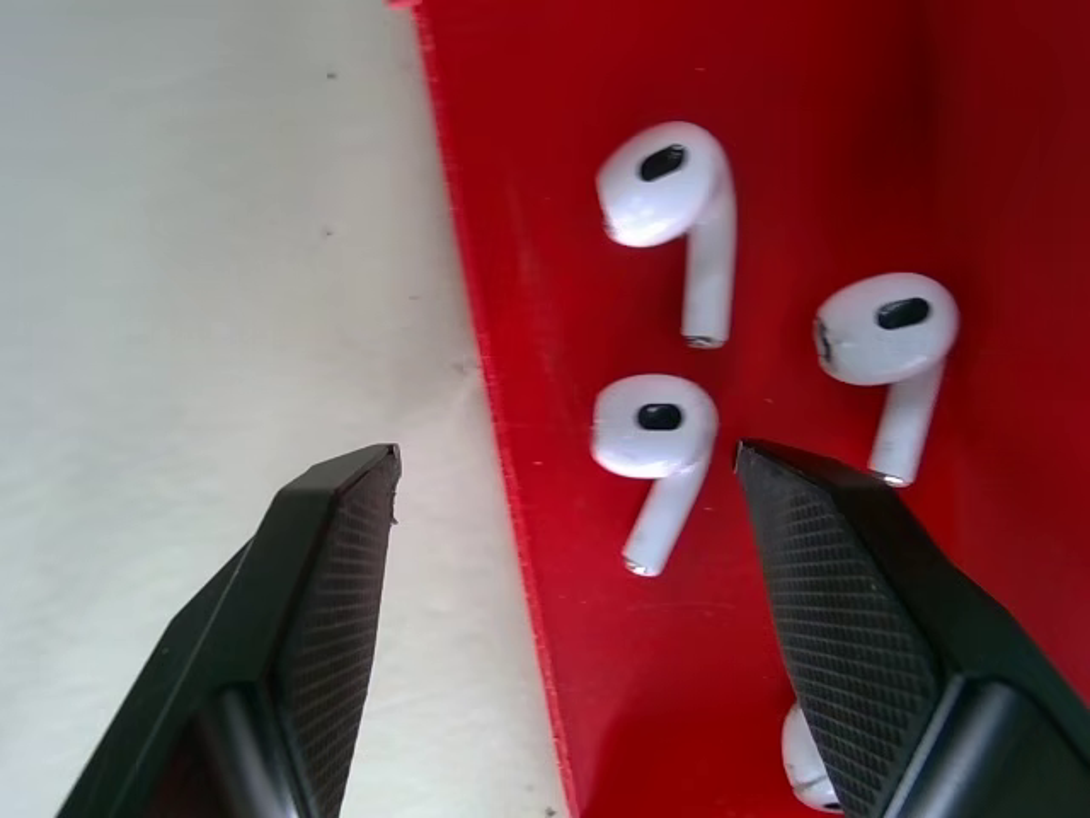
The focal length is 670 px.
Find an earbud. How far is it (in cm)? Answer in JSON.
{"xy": [665, 186], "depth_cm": 9.1}
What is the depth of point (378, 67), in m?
0.108
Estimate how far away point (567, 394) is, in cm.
11.0
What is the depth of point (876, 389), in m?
0.106
